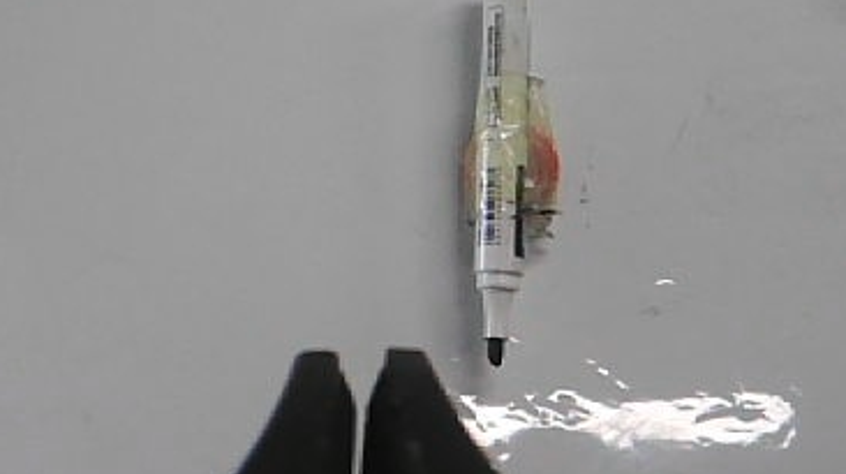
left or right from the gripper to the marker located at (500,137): right
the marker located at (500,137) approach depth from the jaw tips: 22.1cm
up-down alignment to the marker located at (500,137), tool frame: down by 5.7cm
